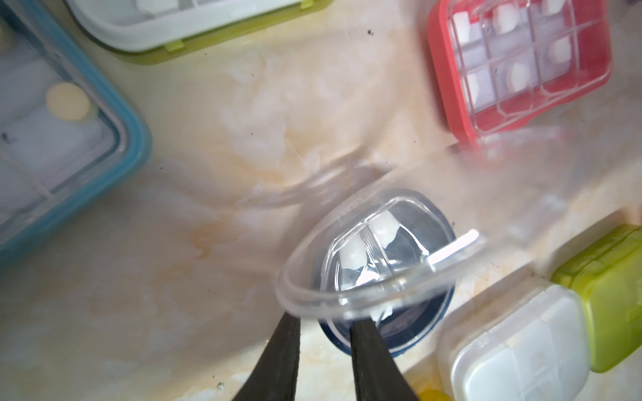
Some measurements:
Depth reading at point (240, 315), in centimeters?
Around 9.9 cm.

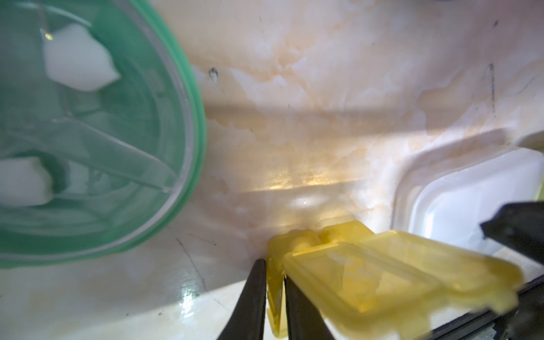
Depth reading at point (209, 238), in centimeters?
Around 8.2 cm.

